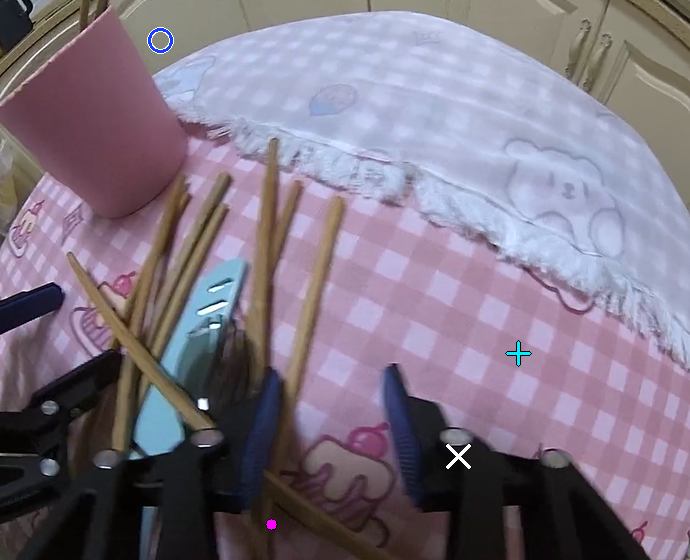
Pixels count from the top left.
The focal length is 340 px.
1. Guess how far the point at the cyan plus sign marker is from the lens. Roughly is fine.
124 mm
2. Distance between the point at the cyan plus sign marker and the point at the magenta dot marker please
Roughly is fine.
121 mm
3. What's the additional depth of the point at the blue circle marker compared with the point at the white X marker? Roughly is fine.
626 mm
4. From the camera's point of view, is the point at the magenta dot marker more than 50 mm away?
yep
